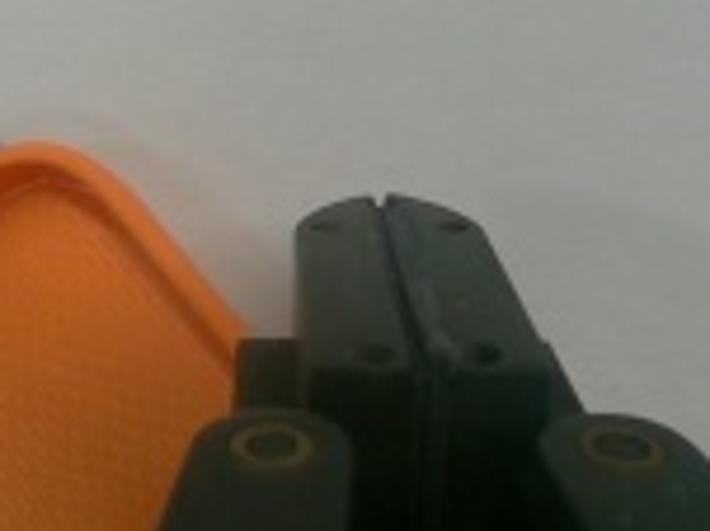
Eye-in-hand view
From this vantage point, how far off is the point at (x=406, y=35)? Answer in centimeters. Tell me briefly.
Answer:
Along the camera's viewing axis, the point at (x=406, y=35) is 13.0cm out.
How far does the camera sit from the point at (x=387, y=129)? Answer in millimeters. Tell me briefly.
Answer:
The camera sees the point at (x=387, y=129) at a depth of 128mm.
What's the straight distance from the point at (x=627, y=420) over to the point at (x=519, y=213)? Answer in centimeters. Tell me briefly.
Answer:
From the point at (x=627, y=420) to the point at (x=519, y=213) it is 5.1cm.
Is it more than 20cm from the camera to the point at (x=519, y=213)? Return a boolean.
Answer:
False
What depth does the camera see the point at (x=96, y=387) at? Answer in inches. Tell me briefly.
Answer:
The range from the camera to the point at (x=96, y=387) is 4.9in.
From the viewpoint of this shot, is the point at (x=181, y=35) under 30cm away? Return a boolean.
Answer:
True
